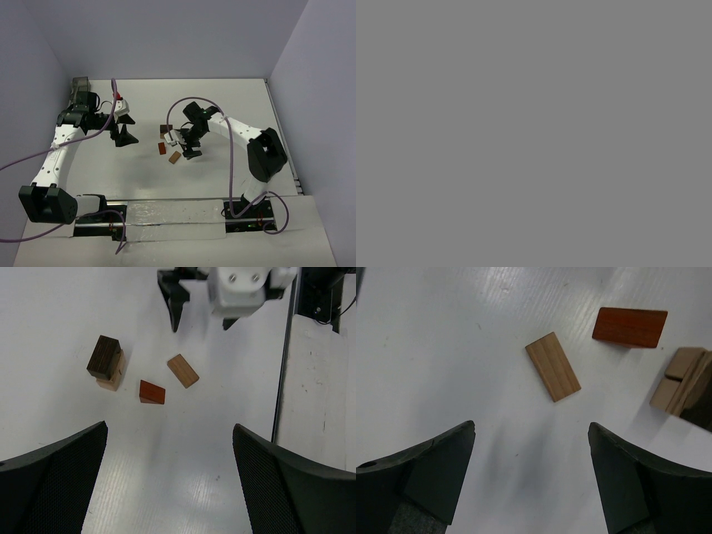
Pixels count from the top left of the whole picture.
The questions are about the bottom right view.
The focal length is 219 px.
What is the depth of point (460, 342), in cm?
20.9
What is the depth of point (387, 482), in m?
0.07
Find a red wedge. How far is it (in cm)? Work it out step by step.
Position in the image: (629, 327)
Edge pixels: (595, 325), (662, 330)
Apparent size = √((662 - 595)² + (330 - 325)²) = 67 px
Real size ≈ 5.8 cm
Distance from the camera = focal length × real size / apparent size = 219 × 5.8 / 67 = 19.0 cm
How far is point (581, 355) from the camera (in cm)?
21.4
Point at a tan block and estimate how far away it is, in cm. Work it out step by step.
Position in the image: (553, 366)
Edge pixels: (539, 339), (568, 395)
Apparent size = √((568 - 539)² + (395 - 339)²) = 63 px
Real size ≈ 5.9 cm
Distance from the camera = focal length × real size / apparent size = 219 × 5.9 / 63 = 20.5 cm
